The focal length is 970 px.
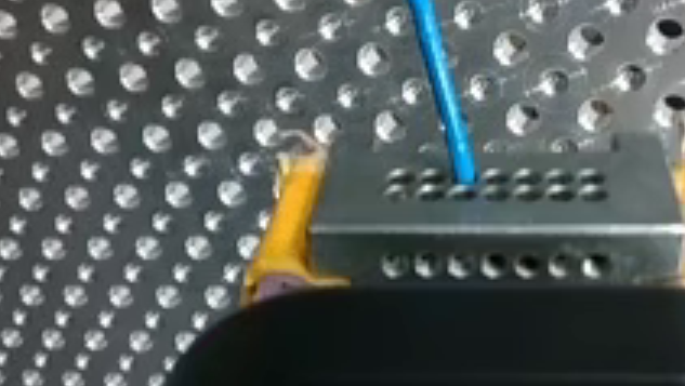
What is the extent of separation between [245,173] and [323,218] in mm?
198

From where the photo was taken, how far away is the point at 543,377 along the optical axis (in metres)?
0.076

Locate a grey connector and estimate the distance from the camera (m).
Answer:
(495, 248), 0.110 m

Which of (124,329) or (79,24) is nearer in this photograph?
(79,24)

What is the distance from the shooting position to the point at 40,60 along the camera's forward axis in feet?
1.053

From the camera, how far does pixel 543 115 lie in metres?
0.260

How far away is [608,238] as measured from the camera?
0.350 feet

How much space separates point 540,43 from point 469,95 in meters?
0.026

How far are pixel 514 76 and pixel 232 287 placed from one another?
132 mm

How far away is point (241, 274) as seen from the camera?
33.4 cm

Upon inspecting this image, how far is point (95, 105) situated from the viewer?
32.0 centimetres

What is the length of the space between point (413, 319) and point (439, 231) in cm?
2.6

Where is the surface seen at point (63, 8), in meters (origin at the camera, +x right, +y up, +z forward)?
(-0.082, 0.055, 0.307)

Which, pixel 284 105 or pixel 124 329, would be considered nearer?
pixel 284 105

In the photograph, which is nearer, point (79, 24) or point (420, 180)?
point (420, 180)

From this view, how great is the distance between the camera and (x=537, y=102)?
0.849ft

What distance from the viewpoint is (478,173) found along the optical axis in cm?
12.0

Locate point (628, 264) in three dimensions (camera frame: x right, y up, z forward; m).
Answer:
(0.033, -0.008, 0.108)
